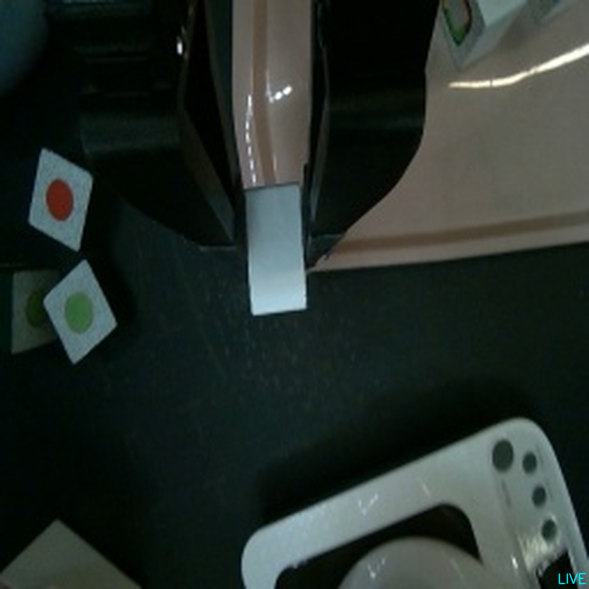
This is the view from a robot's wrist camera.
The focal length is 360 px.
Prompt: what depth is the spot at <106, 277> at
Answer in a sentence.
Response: Relative to the camera, the spot at <106, 277> sits at a depth of 0.229 metres.

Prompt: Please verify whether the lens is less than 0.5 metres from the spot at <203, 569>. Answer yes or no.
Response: Yes

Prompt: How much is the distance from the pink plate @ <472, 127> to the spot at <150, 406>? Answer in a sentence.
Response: The straight-line distance between the pink plate @ <472, 127> and the spot at <150, 406> is 0.232 metres.

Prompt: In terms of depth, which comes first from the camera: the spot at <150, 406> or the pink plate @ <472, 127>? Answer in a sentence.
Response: Checking the spot at <150, 406> against the pink plate @ <472, 127>, the one with less depth is the pink plate @ <472, 127>.

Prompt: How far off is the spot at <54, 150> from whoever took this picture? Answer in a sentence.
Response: The spot at <54, 150> has a depth from the camera of 0.228 metres.

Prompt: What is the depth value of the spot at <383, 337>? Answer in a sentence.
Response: The range from the camera to the spot at <383, 337> is 0.215 metres.

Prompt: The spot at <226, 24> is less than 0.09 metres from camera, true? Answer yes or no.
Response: No

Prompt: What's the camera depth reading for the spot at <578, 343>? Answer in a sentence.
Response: The distance from the camera to the spot at <578, 343> is 0.203 metres.

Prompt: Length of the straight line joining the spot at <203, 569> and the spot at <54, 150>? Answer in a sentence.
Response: The spot at <203, 569> and the spot at <54, 150> are 0.227 metres apart.

